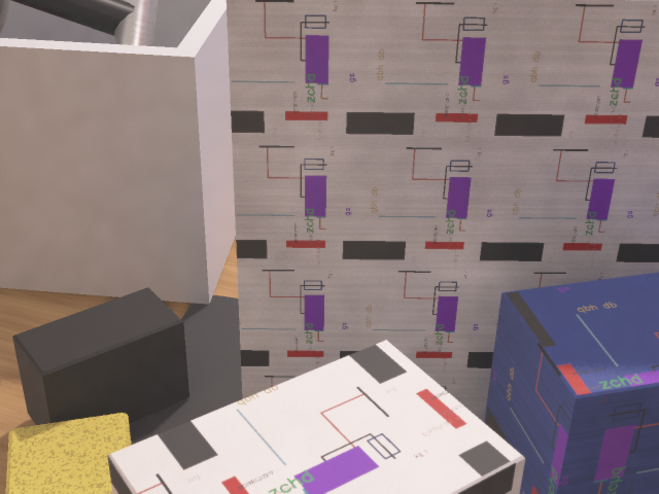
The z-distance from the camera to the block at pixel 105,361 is 49 cm.
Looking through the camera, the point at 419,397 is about 28 cm away.
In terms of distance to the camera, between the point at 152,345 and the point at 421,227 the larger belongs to the point at 152,345.
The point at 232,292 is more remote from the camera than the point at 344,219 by 26 cm.
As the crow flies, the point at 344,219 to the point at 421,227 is 3 cm.
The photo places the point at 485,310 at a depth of 40 cm.
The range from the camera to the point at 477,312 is 40 cm.
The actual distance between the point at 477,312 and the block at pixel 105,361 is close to 20 cm.
